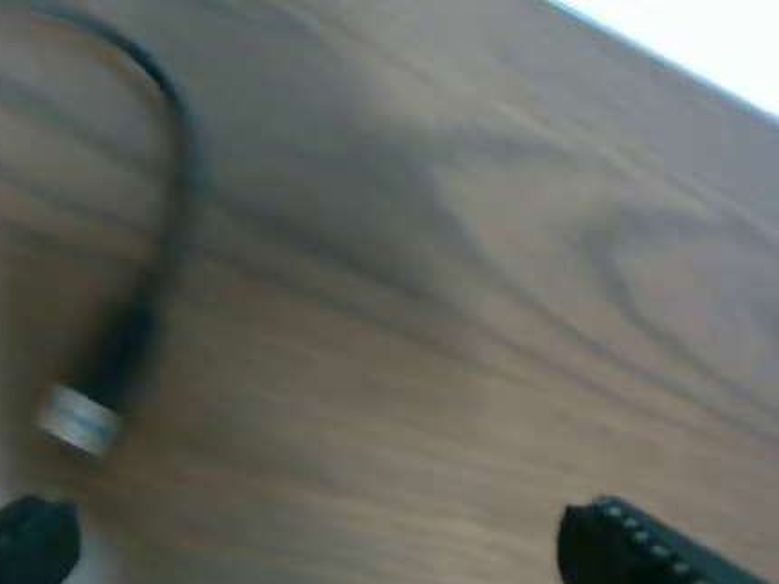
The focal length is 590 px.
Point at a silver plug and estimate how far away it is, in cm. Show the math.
Location: (80, 417)
Edge pixels: (46, 403), (112, 436)
Apparent span = sqrt((112 - 46)**2 + (436 - 403)**2) = 74 px
True span ~ 1.9 cm
Depth = focal length * true span / apparent span = 590 * 1.9 / 74 = 15.1 cm
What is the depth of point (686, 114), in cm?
25.6
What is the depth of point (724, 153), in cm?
26.1
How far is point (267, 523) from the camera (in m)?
0.171
